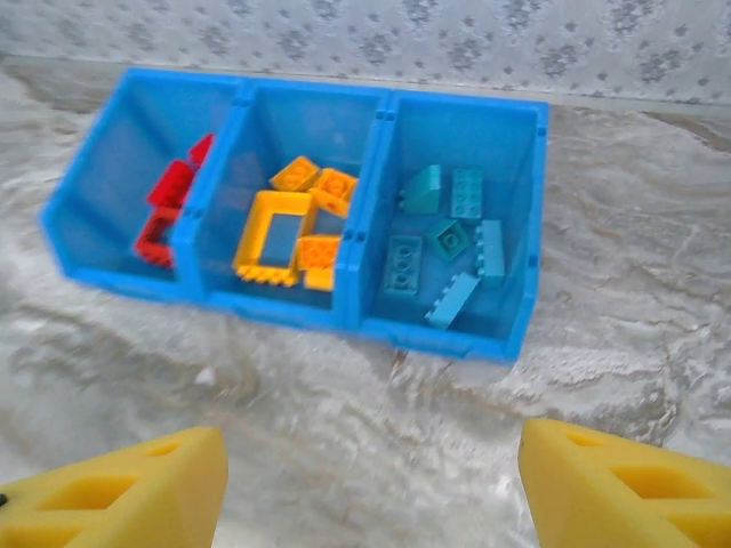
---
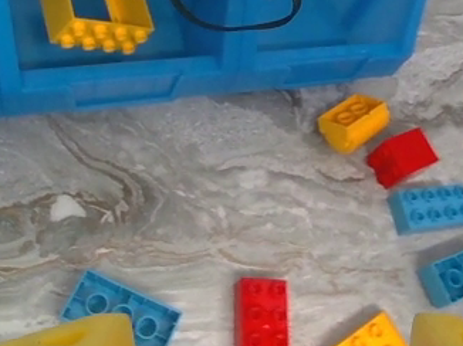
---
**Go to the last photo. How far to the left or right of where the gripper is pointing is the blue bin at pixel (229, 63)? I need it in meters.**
0.03 meters left

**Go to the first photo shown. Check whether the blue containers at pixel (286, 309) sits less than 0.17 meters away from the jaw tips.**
nope

